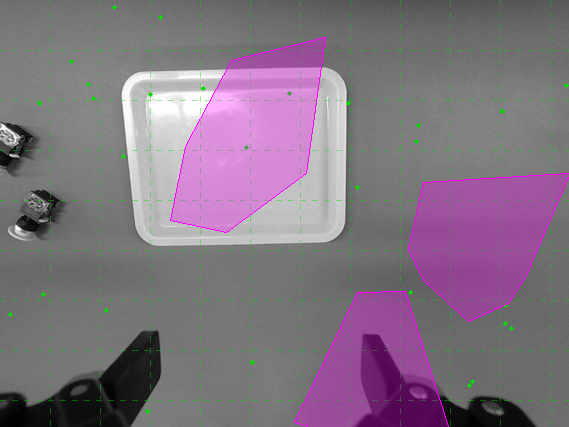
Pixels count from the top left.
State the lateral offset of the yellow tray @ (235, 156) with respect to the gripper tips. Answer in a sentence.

I'd say 6.7 centimeters left.

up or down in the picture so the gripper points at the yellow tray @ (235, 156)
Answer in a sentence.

Head up to aim at the yellow tray @ (235, 156).

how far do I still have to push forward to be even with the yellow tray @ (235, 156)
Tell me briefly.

Something like 40.4 centimeters.

